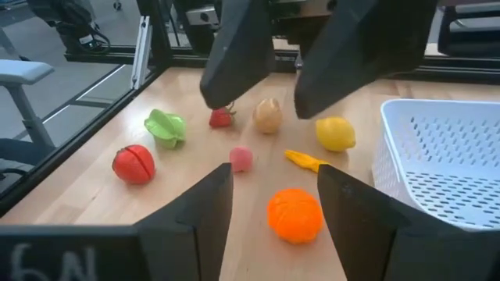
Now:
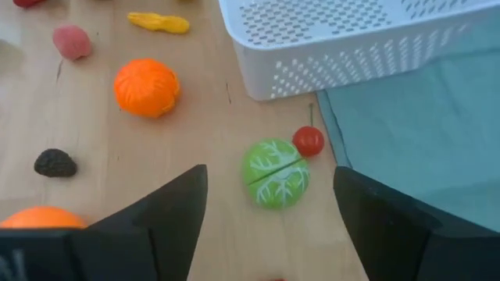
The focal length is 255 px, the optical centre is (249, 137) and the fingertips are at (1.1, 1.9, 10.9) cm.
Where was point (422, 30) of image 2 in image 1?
out of view
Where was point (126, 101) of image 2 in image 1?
[279, 220]
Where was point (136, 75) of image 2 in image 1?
[293, 202]
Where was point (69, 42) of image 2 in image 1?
[240, 159]
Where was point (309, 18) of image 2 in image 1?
[458, 198]
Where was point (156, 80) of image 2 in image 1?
[310, 212]
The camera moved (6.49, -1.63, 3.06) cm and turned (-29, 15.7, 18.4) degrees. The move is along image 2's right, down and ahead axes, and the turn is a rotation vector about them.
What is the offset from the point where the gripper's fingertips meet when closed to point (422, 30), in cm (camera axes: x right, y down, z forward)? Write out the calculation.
Match in image 1: out of view, so can't triangulate
Depth ≈ 16.4 cm
Right of the camera ≈ 11.3 cm
Down from the camera ≈ -7.0 cm
From the fingertips = (right, down, depth) - fingertips = (11.3, -7.0, 16.4) - (1.1, 1.9, 10.9) = (10.2, -8.9, 5.5) cm
Between the fingers? no
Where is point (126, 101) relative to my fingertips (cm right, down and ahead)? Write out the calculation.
Match in image 1: (279, 220)
Lens distortion: small
Without the rotation = (279, 220) rotated by (29, -15.7, -18.4) degrees = (212, 87)
Shift in x = 212 - 126 = 86 px
Pixels from centre = 212 - 249 = -37 px
Depth = (focal length × move right - pixels from centre × move ahead) / shift = (255 × 6.49 - (-37) × 3.06) / 86 = (1654.95 - (-113.22)) / 86 = 1768.17 / 86 = 20.6 cm
Right of the camera ≈ -10.0 cm
Down from the camera ≈ -3.0 cm
From the fingertips = (right, down, depth) - fingertips = (-10.0, -3.0, 20.6) - (1.1, 1.9, 10.9) = (-11.1, -4.9, 9.7) cm
Between the fingers? no
